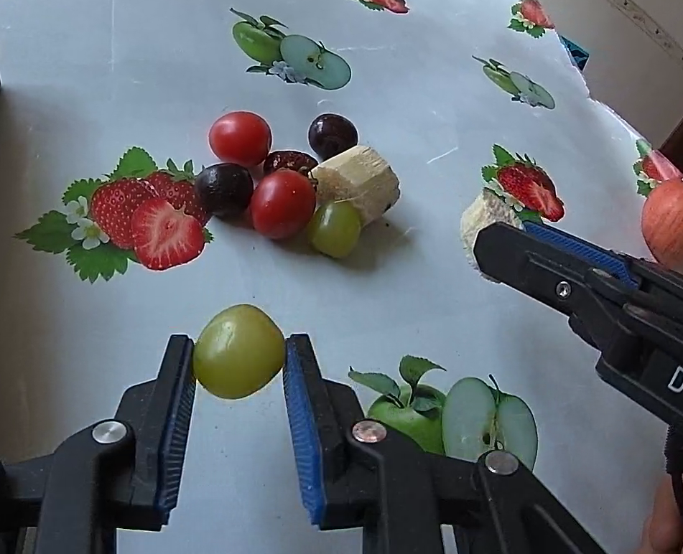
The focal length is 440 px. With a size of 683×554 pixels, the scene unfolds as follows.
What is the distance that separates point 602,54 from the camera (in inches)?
68.02

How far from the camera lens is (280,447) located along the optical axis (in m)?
0.14

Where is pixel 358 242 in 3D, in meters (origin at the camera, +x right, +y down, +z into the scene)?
(0.008, -0.016, 0.208)

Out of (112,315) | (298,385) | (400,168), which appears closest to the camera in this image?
(298,385)

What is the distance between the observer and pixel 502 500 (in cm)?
6.7

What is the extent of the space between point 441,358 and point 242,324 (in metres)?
0.11

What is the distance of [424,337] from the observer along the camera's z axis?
0.629 ft

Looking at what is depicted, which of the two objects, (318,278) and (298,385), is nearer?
(298,385)

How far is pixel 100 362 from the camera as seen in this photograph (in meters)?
0.14

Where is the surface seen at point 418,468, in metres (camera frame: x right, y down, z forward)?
(0.015, 0.034, 0.074)

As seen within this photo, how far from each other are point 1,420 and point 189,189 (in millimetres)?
129

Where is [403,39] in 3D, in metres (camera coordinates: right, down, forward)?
(0.063, -0.202, 0.344)

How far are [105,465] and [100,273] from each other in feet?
0.36

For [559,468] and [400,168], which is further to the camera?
[400,168]

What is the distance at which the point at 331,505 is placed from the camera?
2.71 inches

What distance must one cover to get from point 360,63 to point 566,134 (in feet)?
0.67

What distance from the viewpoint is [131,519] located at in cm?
6.2

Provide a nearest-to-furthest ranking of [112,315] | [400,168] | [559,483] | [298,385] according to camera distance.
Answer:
[298,385]
[112,315]
[559,483]
[400,168]

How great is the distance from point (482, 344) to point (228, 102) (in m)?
0.18

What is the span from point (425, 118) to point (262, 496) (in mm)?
252

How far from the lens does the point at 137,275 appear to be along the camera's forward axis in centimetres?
15.9

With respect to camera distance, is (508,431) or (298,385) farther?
(508,431)

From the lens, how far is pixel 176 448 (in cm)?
7.7
